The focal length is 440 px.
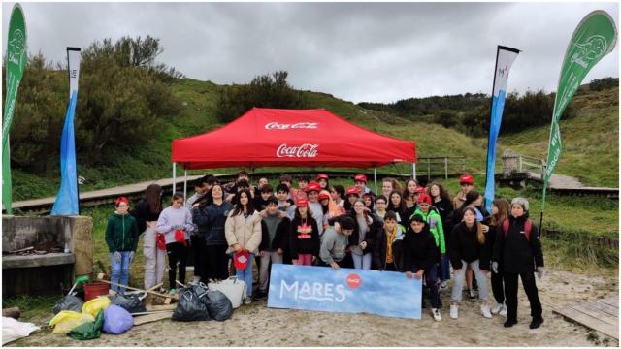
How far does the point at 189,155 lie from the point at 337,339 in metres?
4.33

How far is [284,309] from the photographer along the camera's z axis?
5.82 meters

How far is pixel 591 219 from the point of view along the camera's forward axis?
1303cm

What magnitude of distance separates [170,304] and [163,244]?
0.91 m

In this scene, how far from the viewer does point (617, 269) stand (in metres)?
8.34

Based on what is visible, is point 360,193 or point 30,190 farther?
point 30,190

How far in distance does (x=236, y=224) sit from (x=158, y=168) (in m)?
17.5

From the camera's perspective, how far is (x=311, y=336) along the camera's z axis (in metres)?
4.92

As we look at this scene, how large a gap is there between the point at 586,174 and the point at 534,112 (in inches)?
876

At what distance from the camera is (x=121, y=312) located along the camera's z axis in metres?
5.12

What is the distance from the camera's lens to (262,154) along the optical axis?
7754mm

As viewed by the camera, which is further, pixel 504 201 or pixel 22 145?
pixel 22 145

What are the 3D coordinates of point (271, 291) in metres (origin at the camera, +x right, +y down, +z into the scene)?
(-0.53, 1.56, 5.92)

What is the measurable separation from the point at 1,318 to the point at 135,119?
17182 mm

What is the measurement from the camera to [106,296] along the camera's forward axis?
5562mm

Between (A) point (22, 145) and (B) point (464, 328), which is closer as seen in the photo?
(B) point (464, 328)

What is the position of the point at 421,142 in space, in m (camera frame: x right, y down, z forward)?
(7.51, -2.13, 29.91)

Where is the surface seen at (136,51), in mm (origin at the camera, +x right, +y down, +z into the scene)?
(-12693, -8945, 32250)

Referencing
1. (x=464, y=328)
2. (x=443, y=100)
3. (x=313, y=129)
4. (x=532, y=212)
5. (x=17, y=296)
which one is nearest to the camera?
(x=464, y=328)

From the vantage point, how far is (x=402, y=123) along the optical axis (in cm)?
3925

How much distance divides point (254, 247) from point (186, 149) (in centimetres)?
265

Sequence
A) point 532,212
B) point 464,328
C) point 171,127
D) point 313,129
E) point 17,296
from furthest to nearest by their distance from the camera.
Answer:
point 171,127 → point 532,212 → point 313,129 → point 17,296 → point 464,328

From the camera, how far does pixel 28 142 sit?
55.5 feet
